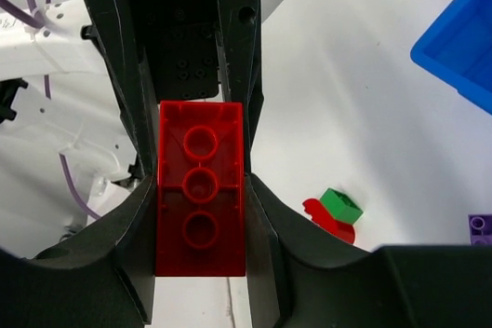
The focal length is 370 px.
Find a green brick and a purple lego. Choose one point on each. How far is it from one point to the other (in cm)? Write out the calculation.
Green brick: pixel (338, 203), depth ≈ 38.9 cm
Purple lego: pixel (483, 224), depth ≈ 26.9 cm
Gap in the image plane ≈ 6.6 cm
Depth gap = 38.9 - 26.9 = 12.0 cm
Straight-line distance = √(gap in the image plane² + depth gap²) = √(6.6² + 12.0²) = 13.7 cm
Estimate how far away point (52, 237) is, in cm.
143.8
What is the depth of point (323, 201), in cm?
40.6
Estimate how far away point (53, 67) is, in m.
0.346
